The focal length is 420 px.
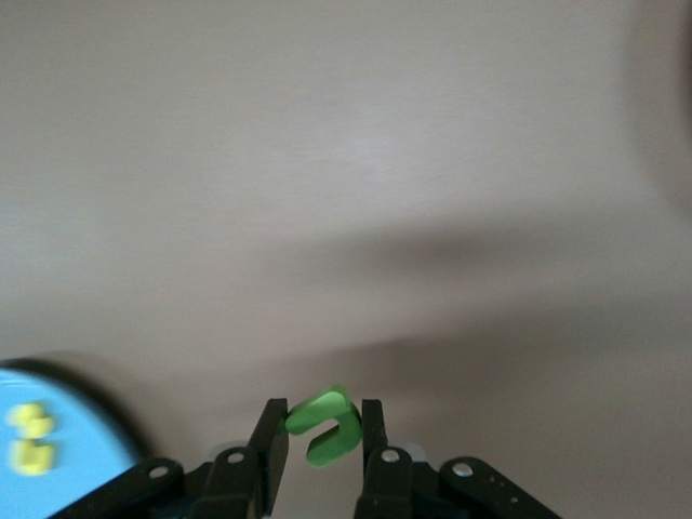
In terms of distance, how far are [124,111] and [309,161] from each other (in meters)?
0.115

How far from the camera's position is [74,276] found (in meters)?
0.268

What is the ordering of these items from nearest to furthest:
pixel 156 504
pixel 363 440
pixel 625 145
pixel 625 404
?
pixel 156 504, pixel 363 440, pixel 625 145, pixel 625 404

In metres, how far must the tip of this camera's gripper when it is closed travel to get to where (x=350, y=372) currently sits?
0.090

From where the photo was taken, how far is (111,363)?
274 mm

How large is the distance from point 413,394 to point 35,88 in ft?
0.961

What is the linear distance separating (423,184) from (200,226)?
0.437 feet

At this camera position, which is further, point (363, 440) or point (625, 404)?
point (625, 404)

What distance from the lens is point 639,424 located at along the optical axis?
235mm

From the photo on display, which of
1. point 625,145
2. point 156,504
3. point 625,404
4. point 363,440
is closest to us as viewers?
point 156,504

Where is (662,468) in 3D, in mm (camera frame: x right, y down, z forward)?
(179, 117, 238)

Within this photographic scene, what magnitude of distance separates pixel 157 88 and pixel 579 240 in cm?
25.2

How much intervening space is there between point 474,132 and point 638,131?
3.22 inches

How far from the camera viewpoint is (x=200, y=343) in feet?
0.864

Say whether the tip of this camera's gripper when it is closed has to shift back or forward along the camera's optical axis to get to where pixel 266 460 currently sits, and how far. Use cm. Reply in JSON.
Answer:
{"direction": "back", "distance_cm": 4.0}

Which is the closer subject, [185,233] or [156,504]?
[156,504]

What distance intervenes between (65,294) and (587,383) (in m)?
0.326

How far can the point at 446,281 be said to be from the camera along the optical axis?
0.237 meters

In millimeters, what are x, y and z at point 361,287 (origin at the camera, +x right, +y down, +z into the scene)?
(7, 13, 244)

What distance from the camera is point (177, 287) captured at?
25.9 centimetres

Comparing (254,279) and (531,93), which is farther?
(254,279)

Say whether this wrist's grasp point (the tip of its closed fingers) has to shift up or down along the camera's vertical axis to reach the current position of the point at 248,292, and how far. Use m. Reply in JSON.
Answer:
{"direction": "up", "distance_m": 0.045}

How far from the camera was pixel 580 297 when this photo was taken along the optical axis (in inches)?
8.99

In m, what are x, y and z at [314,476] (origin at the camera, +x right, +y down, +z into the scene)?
(-0.023, 0.136, 0.268)

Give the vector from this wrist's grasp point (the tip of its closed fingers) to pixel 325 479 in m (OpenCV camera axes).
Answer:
(-0.005, 0.076, 0.103)

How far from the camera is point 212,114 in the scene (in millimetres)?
239

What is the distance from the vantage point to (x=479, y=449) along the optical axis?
250 mm
